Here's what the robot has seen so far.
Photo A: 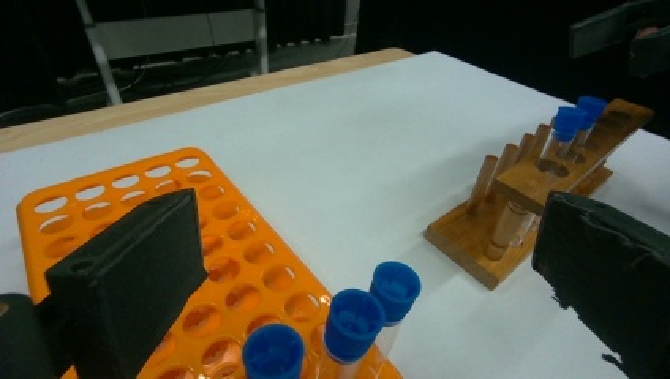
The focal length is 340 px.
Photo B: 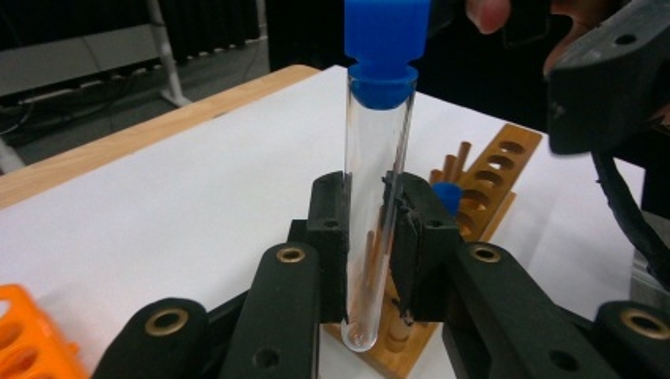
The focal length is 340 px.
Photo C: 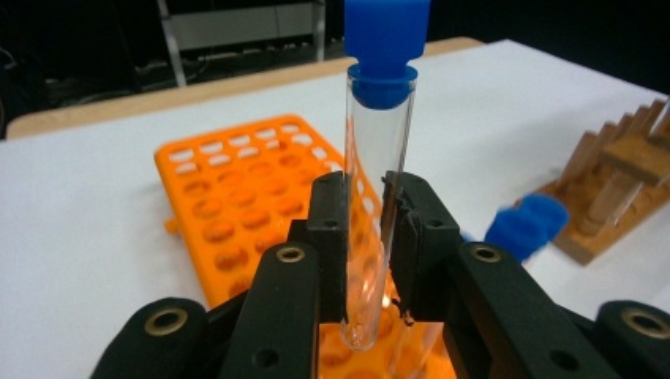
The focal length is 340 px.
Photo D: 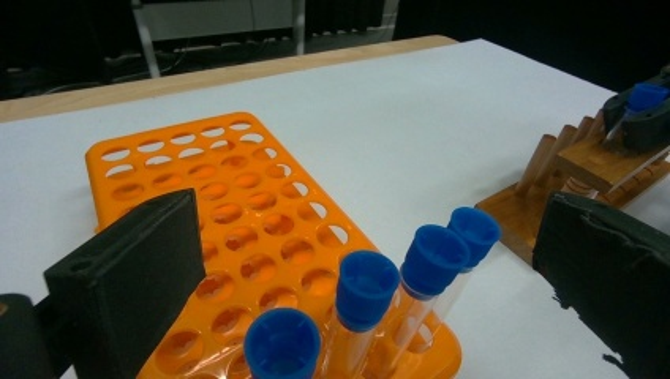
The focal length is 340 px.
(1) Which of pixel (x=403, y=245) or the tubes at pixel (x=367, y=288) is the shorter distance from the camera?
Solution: the tubes at pixel (x=367, y=288)
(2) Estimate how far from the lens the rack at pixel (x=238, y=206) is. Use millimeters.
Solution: 208 mm
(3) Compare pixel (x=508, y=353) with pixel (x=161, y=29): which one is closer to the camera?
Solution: pixel (x=508, y=353)
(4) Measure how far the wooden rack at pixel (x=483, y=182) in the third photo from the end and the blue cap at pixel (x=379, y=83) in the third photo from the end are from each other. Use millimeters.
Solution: 234 mm
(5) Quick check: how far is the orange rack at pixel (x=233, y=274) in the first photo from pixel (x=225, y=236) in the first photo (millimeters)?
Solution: 26 mm
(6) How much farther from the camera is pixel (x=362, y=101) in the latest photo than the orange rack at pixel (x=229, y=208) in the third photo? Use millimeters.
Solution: 213 mm
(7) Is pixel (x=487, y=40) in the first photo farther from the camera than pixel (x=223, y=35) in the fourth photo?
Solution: no
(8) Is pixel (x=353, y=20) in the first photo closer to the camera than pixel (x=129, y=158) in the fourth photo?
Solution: no
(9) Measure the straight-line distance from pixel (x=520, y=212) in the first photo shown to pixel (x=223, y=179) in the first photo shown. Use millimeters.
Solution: 211 mm
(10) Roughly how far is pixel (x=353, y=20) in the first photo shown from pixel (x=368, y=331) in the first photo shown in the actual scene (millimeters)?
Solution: 2974 mm
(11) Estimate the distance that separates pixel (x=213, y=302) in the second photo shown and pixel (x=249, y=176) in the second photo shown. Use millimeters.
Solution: 161 mm
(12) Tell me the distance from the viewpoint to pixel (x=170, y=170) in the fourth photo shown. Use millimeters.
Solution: 226 mm
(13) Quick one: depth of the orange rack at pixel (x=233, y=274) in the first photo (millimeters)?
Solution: 200 mm
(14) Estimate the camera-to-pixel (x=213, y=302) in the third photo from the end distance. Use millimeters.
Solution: 267 mm
